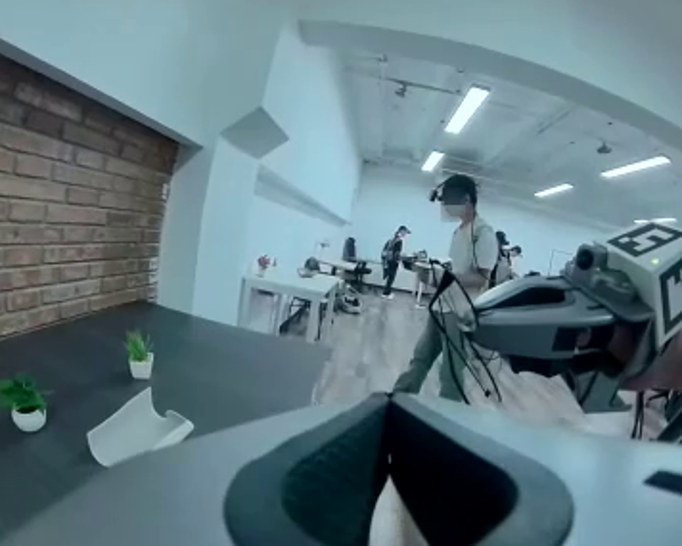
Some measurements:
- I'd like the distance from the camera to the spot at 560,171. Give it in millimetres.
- 3389 millimetres or so.
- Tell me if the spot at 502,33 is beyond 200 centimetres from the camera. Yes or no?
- no
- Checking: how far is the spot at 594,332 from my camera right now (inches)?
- That's 6.1 inches.
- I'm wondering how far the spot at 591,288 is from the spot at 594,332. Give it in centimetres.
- It's about 4.3 centimetres.
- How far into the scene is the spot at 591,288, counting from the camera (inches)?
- It's about 7.0 inches away.
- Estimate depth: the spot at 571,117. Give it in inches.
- I'd say 94.5 inches.
